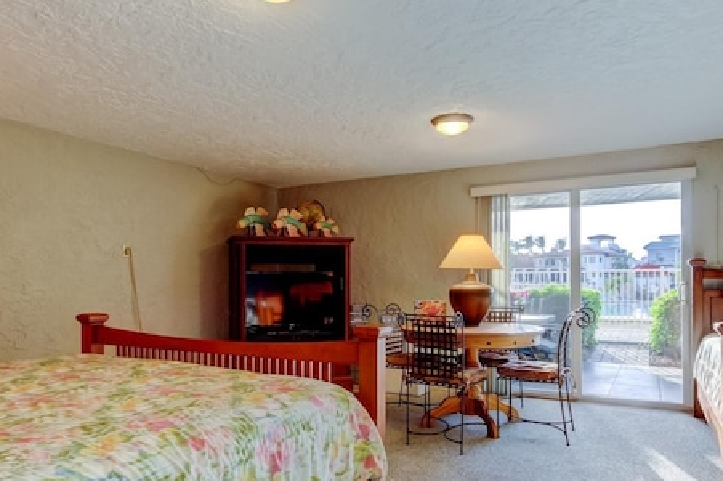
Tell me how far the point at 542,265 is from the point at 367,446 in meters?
3.10

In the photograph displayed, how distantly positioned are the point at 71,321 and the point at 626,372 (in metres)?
4.54

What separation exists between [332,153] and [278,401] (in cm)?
280

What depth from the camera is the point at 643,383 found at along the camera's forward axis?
422 centimetres

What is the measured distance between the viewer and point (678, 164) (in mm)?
4055

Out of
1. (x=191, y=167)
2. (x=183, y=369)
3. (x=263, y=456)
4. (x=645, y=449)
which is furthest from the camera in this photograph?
(x=191, y=167)

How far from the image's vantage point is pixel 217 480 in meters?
1.41

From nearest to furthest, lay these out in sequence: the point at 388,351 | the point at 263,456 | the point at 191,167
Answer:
the point at 263,456 < the point at 388,351 < the point at 191,167

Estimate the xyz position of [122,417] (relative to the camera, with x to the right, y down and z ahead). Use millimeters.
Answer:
(-762, 566, 1548)

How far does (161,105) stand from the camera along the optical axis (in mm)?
3098

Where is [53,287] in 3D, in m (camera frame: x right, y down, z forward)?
(-2.19, 0.34, 3.50)

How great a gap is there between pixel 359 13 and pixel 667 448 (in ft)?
10.4

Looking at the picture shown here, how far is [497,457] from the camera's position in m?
2.99

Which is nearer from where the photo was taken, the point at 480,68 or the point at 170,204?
the point at 480,68

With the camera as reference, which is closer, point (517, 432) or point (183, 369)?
point (183, 369)

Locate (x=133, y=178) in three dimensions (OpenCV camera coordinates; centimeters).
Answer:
(-189, -51, 413)

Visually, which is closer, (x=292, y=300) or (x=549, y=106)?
(x=549, y=106)

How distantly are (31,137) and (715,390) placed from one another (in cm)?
449

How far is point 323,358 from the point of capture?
225cm

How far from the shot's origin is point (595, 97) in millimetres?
3010

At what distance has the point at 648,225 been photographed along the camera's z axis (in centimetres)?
423

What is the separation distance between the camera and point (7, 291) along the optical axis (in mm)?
3234

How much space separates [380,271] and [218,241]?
1682 mm
